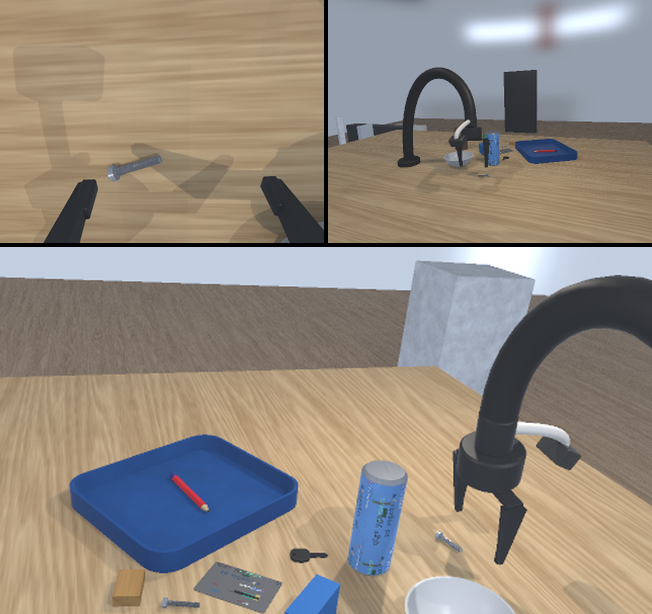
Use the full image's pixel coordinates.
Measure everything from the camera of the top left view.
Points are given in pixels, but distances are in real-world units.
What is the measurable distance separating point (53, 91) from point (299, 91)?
157 mm

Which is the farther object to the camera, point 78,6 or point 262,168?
point 262,168

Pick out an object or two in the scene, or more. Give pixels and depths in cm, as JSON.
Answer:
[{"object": "bolt", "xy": [117, 171], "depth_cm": 16.4}]

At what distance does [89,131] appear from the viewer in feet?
0.533

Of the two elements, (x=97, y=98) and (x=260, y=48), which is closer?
(x=260, y=48)

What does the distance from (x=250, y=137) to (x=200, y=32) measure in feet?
0.249

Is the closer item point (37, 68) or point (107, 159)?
point (37, 68)

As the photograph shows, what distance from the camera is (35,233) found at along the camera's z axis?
0.684 feet

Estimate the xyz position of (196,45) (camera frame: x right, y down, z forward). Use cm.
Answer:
(2.0, -4.4, 13.4)

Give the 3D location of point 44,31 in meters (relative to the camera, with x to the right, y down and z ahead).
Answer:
(-0.071, -0.055, 0.138)

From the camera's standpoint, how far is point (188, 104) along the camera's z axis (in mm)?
148

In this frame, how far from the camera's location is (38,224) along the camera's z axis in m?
0.204

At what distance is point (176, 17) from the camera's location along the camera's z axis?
0.422ft

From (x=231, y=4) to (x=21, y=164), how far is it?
186 mm

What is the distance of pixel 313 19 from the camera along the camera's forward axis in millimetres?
123

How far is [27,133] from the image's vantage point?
0.167 m

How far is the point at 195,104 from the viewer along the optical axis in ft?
0.485

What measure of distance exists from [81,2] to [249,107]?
119mm
